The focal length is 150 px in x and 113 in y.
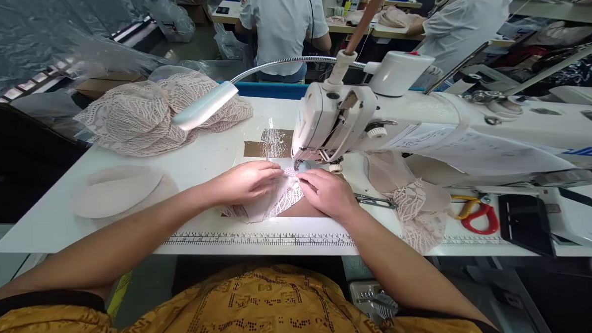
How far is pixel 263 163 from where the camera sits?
0.907 ft

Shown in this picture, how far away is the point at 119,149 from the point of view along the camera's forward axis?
0.899 feet

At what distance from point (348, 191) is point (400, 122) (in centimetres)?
15.9

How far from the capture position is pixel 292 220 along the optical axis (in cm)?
28.3

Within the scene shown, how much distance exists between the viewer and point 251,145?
36.7 centimetres

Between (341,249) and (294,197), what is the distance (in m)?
0.136

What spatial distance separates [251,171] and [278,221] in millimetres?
131

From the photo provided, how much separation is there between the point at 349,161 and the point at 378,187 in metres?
0.096

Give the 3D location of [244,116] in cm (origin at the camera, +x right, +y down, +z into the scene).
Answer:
(-13.6, -17.4, 39.0)

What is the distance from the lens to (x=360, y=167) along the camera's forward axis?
0.379m

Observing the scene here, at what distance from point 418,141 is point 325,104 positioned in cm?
12.6

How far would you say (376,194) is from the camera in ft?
1.132

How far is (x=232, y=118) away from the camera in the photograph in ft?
1.208

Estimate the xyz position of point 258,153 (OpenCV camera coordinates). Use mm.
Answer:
(-89, -40, 357)

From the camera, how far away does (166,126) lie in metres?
0.286

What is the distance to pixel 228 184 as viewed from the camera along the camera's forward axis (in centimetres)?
21.4

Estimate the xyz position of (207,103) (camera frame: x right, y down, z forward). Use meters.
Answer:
(-0.076, -0.071, 0.125)
